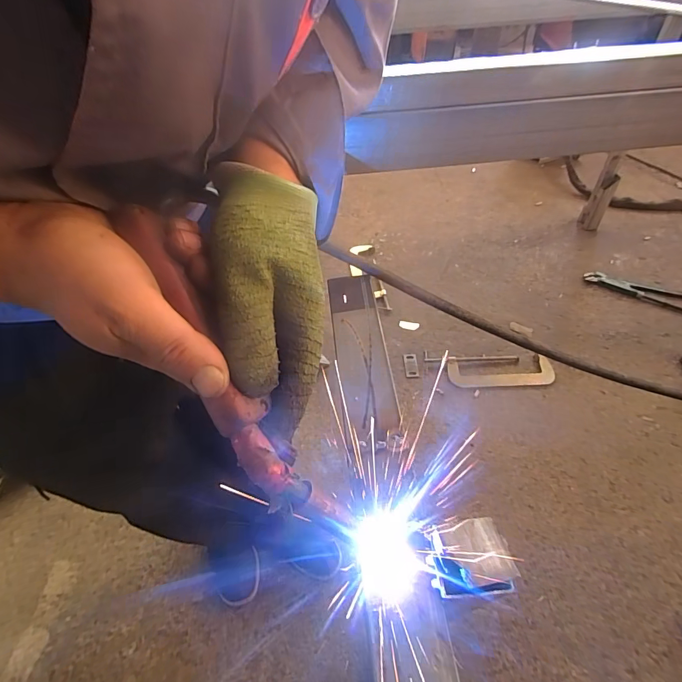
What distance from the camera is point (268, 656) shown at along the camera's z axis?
0.844 metres

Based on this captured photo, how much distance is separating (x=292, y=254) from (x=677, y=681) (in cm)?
119.8

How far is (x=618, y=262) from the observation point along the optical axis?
164.4 centimetres

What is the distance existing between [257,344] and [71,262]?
90 mm

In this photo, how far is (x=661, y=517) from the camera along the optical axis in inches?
39.67

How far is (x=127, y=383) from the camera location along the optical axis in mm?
446

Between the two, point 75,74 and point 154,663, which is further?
point 154,663

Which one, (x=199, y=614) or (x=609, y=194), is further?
(x=609, y=194)

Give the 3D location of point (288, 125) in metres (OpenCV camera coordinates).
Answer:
(-0.032, -0.130, 0.241)

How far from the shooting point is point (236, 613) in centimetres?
88.7

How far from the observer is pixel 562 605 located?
886mm

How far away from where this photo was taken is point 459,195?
2096 mm

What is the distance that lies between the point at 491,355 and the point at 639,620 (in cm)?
75.5

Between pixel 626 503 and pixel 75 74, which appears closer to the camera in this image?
pixel 75 74

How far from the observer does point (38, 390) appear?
38.8 cm

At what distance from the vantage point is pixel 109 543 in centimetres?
100.3

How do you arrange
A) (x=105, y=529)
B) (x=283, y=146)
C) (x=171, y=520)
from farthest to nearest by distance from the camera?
(x=105, y=529) → (x=171, y=520) → (x=283, y=146)

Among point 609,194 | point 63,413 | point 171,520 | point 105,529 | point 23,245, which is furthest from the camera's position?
point 609,194

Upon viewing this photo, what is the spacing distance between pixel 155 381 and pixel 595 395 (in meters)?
1.264

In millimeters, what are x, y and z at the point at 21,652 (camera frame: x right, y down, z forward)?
(-699, 682, 870)

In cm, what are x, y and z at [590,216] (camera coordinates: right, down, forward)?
(109.4, -54.9, 174.7)

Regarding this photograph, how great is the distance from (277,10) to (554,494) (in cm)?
119.3

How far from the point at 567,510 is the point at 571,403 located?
34.4cm
